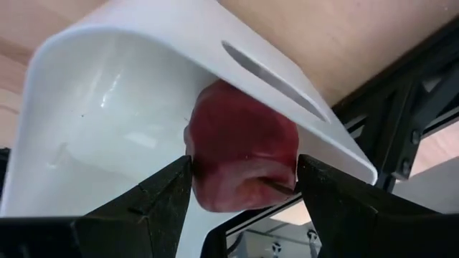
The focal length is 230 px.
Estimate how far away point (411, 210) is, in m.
0.061
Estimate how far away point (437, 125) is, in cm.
18.3
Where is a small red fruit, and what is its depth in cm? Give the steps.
Location: (244, 146)
Edge pixels: (186, 150), (297, 137)
Size in the image = sqrt((297 - 186)**2 + (150 - 137)**2) = 112 px
Physical size ~ 5.2 cm
Distance from the camera = focal length * physical size / size in the image = 230 * 5.2 / 112 = 10.7 cm
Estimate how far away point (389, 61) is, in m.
0.163
